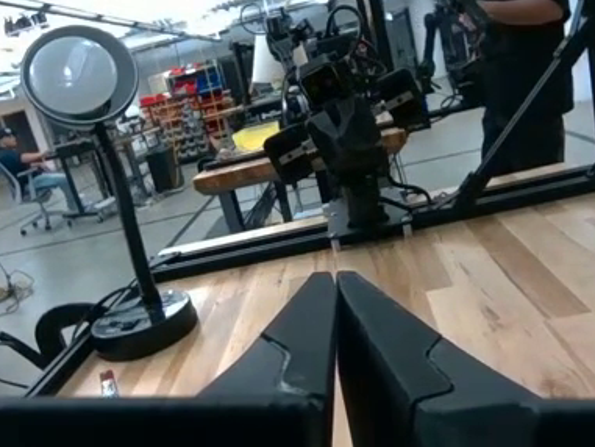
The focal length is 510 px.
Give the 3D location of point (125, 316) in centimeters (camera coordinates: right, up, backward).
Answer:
(-21.8, -11.7, -64.1)

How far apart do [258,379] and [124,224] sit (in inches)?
24.99

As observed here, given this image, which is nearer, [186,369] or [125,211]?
[186,369]

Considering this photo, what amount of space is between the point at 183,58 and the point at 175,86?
33.2cm

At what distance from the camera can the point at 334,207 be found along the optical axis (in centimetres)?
88.1

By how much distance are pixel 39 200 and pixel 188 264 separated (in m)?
5.207

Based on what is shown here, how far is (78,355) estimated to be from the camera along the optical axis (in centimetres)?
61.0

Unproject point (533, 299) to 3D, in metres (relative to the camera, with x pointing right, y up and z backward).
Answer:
(0.232, -0.074, -0.499)

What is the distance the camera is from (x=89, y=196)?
5504 millimetres

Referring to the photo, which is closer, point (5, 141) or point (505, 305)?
point (505, 305)

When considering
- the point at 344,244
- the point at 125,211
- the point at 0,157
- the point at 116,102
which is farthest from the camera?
the point at 0,157

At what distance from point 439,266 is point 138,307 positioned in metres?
0.388

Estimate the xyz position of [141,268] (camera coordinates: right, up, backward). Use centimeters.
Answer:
(-20.5, -5.8, -66.4)

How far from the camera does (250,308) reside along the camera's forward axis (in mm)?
647

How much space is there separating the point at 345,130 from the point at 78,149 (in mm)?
5321

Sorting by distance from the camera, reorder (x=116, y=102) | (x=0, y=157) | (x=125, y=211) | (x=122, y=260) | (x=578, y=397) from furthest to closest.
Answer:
1. (x=0, y=157)
2. (x=122, y=260)
3. (x=125, y=211)
4. (x=116, y=102)
5. (x=578, y=397)

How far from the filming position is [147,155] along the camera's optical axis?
17.122ft

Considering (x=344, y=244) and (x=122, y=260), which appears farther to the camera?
(x=122, y=260)

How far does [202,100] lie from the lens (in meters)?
5.321

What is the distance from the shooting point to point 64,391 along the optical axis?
0.552 m

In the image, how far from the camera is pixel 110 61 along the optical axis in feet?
1.953

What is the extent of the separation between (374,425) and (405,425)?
0.63 inches

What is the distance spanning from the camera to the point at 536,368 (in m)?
0.404
